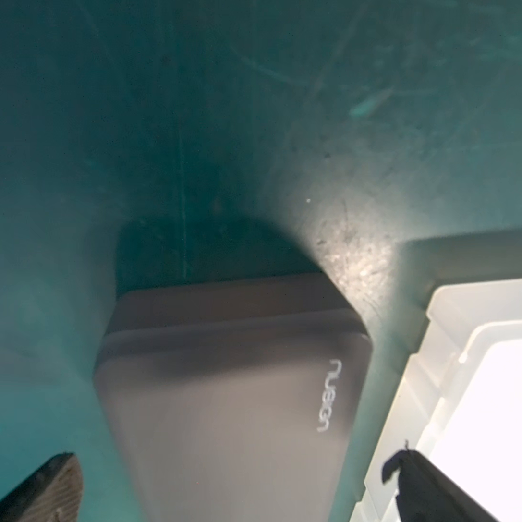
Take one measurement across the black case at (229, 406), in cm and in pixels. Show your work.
True span ≈ 6.8 cm
Edge pixels: (102, 406), (357, 406)
Span in pixels = 357 - 102 = 255 px
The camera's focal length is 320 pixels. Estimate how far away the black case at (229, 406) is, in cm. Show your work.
Depth = focal length × true span / span in pixels = 320 × 6.8 / 255 = 8.5 cm
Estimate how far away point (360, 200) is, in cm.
8.8
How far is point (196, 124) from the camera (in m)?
0.07
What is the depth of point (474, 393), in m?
0.11
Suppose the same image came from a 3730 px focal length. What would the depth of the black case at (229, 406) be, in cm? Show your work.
Depth = focal length × true span / span in pixels = 3730 × 6.8 / 255 = 99.5 cm
